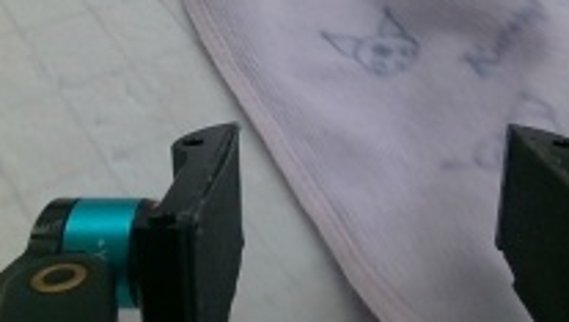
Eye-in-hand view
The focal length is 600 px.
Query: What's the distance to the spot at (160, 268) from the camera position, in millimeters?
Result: Around 72 mm.
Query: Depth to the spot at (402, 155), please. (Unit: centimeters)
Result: 15.1 cm, roughly.
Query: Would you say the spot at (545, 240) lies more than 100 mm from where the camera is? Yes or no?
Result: No.
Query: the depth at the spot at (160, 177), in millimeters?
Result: About 140 mm from the camera.
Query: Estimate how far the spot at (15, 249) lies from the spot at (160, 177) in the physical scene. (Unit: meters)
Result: Around 0.034 m.
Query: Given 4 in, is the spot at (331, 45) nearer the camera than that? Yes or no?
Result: No.
